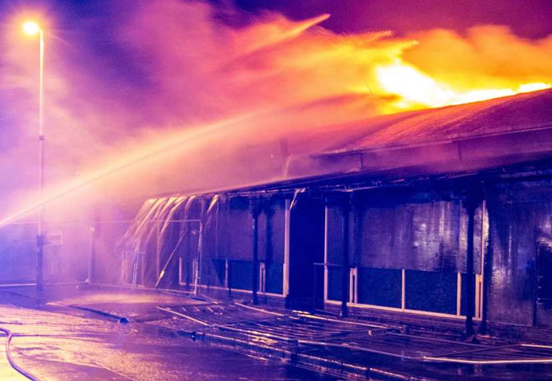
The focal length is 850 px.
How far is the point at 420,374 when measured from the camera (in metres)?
12.6

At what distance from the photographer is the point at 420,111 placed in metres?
29.5

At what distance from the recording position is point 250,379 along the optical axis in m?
12.7

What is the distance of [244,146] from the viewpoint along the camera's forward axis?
133 feet

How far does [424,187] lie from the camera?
18.3 meters

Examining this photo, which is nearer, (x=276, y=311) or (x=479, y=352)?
(x=479, y=352)

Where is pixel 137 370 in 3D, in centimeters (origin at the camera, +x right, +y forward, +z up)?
(-213, 1318, -279)

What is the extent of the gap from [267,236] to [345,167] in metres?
3.64

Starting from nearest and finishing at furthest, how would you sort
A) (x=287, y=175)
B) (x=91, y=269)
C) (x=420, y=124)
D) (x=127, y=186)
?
(x=420, y=124), (x=287, y=175), (x=91, y=269), (x=127, y=186)

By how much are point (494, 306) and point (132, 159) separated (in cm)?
3206

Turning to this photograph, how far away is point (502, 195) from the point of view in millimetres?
17149

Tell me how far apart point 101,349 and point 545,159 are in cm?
931

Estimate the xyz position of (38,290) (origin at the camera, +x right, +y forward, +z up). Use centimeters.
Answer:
(-826, 3022, -352)

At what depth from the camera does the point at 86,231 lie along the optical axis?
129 feet

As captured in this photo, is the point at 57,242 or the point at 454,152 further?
the point at 57,242

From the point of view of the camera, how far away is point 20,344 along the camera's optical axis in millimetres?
16014

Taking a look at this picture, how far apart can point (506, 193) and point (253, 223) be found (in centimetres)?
991

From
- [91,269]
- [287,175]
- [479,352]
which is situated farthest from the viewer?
[91,269]

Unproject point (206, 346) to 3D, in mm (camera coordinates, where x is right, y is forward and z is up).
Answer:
(-1379, 16848, -3108)

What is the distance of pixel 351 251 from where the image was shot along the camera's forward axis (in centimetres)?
2161

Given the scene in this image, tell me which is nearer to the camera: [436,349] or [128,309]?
[436,349]

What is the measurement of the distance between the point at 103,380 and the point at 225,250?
15554mm

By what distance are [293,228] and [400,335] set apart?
262 inches
